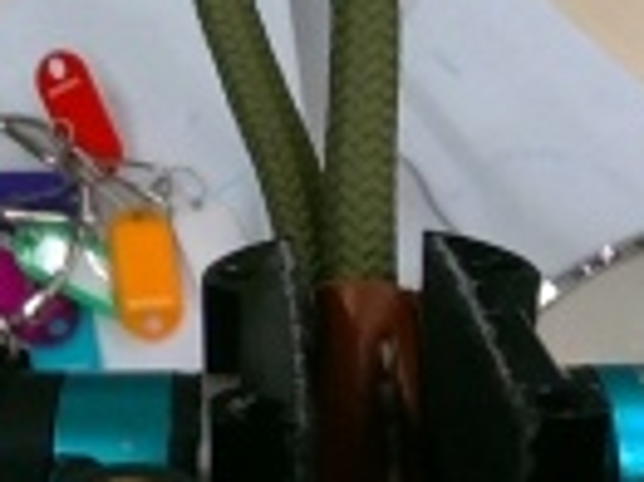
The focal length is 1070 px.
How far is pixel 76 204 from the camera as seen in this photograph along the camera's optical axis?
14.11 inches

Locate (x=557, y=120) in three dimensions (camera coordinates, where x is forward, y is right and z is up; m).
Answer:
(0.382, 0.081, 0.042)

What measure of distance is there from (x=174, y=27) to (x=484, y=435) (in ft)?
1.166

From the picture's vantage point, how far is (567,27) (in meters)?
0.401

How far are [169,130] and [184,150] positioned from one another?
1.1 cm

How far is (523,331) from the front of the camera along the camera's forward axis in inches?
3.26

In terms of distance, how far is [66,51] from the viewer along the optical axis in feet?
1.225

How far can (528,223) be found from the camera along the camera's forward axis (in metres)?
0.359

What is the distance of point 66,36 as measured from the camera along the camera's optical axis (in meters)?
0.416

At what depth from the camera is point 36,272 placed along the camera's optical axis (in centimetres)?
34.7

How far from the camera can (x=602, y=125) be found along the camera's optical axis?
0.380m

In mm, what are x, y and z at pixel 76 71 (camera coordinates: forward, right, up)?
(373, -87, 59)

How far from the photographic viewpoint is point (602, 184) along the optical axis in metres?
0.368

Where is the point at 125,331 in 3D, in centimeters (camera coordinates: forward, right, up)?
(35.3, -6.6, -3.1)
